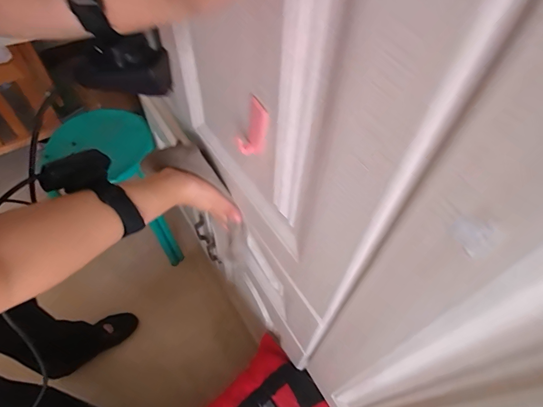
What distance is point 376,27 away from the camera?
0.16m

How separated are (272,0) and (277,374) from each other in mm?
620

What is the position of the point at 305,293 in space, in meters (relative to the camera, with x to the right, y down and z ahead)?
(0.040, 0.105, 0.423)

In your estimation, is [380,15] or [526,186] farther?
[380,15]

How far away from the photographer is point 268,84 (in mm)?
272

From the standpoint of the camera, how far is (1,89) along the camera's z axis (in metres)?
1.06

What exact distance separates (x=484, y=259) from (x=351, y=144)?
3.68 inches

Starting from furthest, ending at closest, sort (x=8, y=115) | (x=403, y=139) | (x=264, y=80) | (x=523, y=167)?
(x=8, y=115)
(x=264, y=80)
(x=403, y=139)
(x=523, y=167)

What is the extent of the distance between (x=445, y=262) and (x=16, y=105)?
130.1cm

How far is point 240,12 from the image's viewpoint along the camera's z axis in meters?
0.25

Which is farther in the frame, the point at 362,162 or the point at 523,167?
the point at 362,162

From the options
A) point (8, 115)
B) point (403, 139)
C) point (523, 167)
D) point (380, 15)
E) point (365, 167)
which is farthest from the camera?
point (8, 115)

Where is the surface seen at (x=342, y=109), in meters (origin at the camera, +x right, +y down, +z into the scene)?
(0.041, -0.054, 0.209)

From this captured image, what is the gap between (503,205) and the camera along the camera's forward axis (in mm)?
147

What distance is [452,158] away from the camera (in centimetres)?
15.8

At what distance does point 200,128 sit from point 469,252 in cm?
39.0

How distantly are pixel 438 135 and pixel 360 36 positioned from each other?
5.9 centimetres

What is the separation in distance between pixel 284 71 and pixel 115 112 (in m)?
0.89

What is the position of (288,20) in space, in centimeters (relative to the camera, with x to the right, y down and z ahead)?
(1.0, -10.9, 21.7)

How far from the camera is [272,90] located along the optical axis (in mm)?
272

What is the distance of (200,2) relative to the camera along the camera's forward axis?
7.95 inches

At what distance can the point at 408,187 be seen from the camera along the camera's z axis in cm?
19.1
